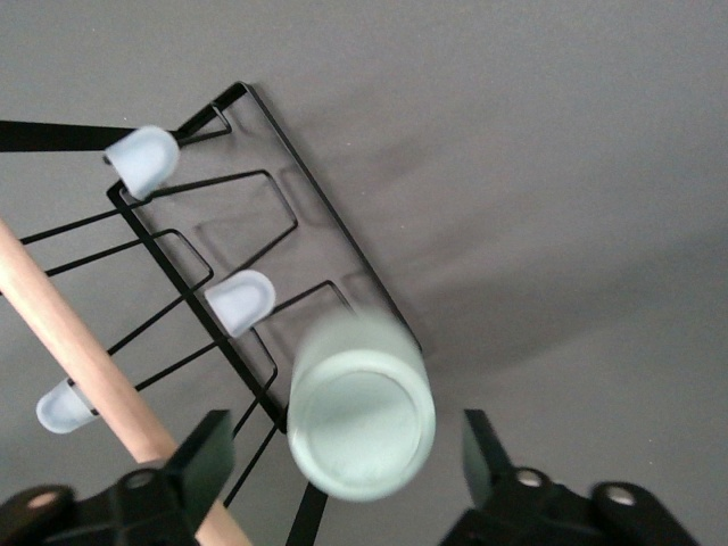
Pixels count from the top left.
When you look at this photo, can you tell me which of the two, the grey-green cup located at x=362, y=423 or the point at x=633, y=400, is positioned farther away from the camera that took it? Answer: the point at x=633, y=400
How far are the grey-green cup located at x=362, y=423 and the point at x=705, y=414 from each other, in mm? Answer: approximately 300mm
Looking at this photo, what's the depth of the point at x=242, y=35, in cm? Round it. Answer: approximately 28cm
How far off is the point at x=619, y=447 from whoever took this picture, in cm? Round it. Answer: approximately 33cm
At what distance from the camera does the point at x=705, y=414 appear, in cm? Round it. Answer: approximately 32cm
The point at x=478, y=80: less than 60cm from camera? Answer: yes
